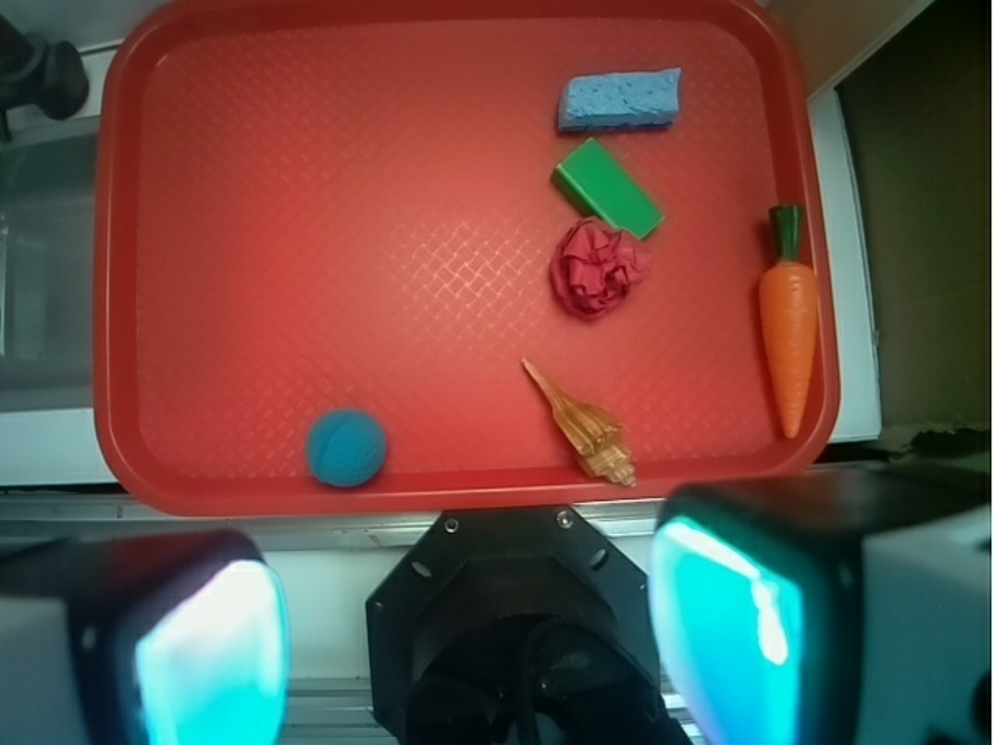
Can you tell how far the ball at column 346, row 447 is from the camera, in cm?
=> 25.2
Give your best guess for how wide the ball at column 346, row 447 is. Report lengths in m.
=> 0.040
